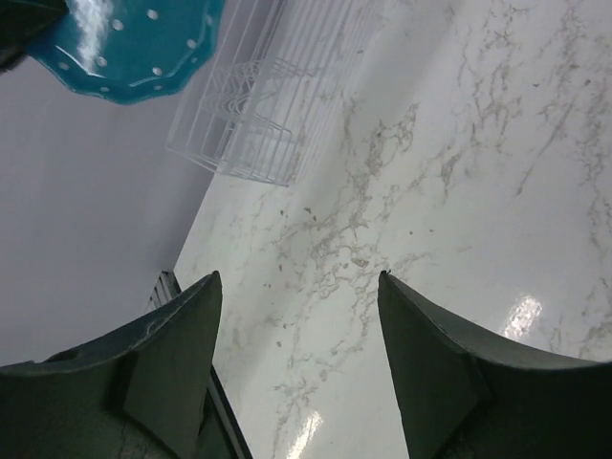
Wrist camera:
Query: left/right distance from the fingertips to the turquoise white-specked plate at (121, 52)
(Unit: m) Leave out the unit. Count right as positive.
Result: -0.168
Query: How much farther forward along the approach axis is the turquoise white-specked plate at (121, 52) than the fingertips in m? Leave out the unit.
Result: 0.275
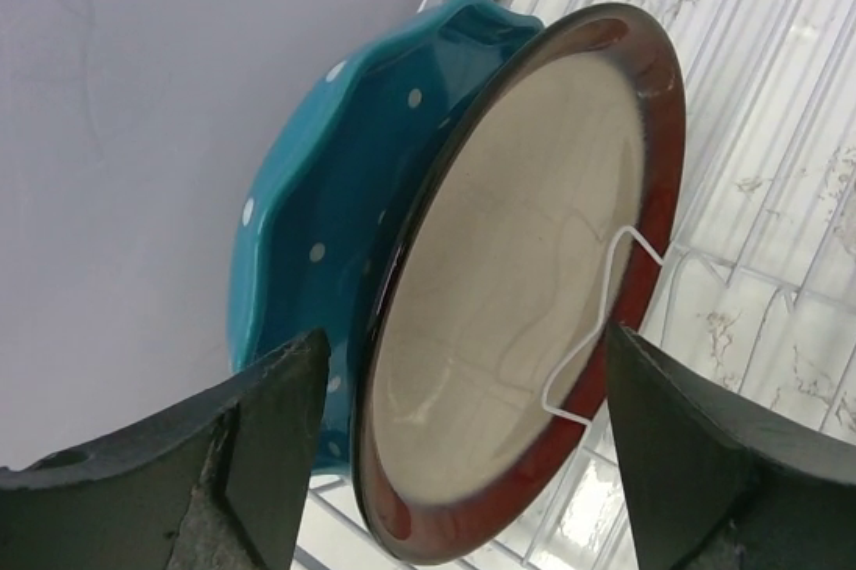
Query: left/right distance from the fingertips to the dish rack at (811, 285)
(Unit: m) Leave out the unit. Count right as positive.
Result: 0.166
Query: How much farther forward along the approach axis is the dish rack at (811, 285) than the fingertips in m? Leave out the unit.
Result: 0.099
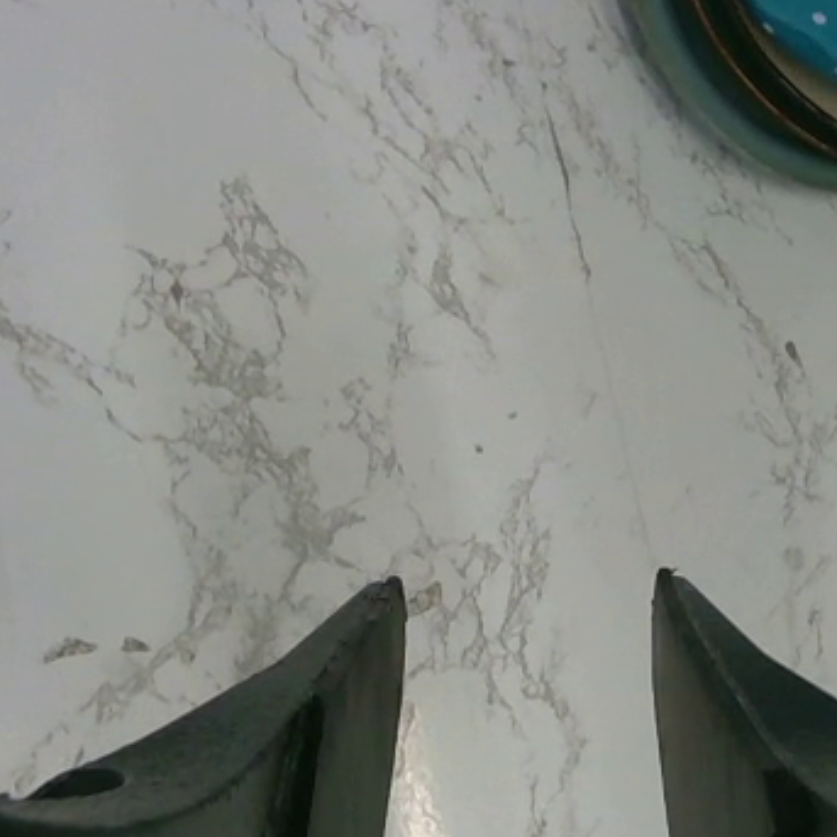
Query: left/right distance from the fingertips to the marble at (233, 257)
(Unit: m) Leave out the unit. Use signs: + is right.
Result: -0.119
Query: How much farther forward along the approach axis is the marble at (233, 257) than the fingertips in m? Leave out the unit.
Result: 0.230
